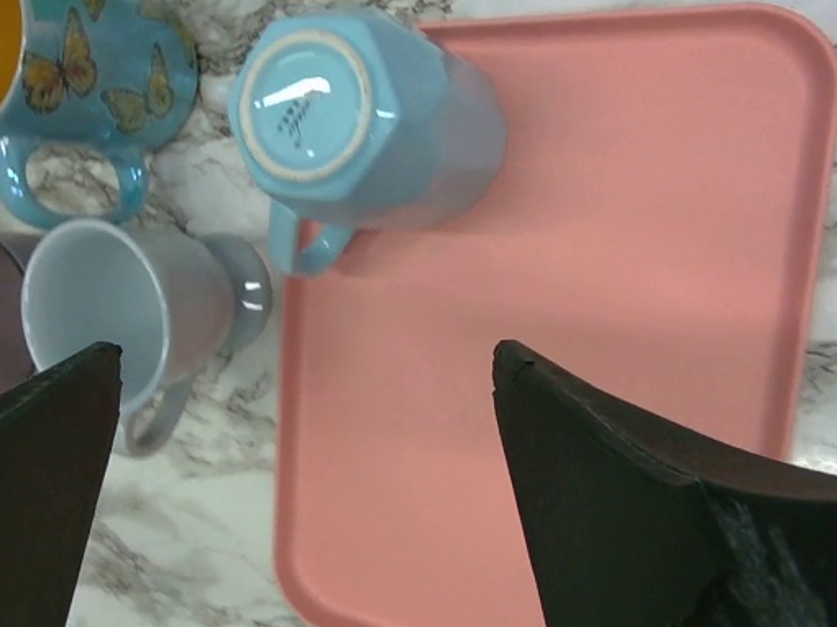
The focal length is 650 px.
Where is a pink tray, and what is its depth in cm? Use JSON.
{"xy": [622, 371], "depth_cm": 27.1}
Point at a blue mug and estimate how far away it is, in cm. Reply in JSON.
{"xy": [353, 123], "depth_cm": 19.6}
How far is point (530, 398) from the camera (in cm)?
12.0
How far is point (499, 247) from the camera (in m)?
0.289
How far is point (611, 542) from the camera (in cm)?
8.7
